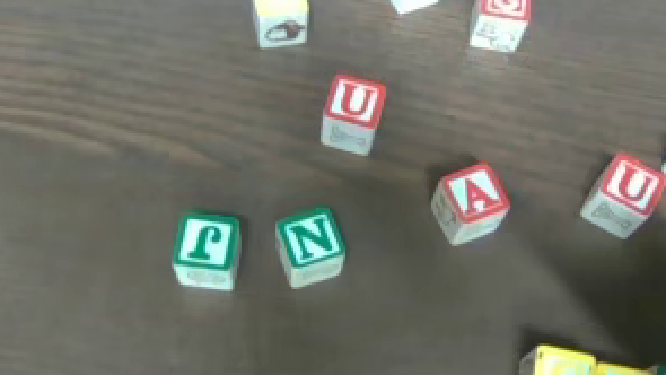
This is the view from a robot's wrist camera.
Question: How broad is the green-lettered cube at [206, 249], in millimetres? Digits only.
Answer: 31

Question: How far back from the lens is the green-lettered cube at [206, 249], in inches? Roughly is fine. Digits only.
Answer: 15

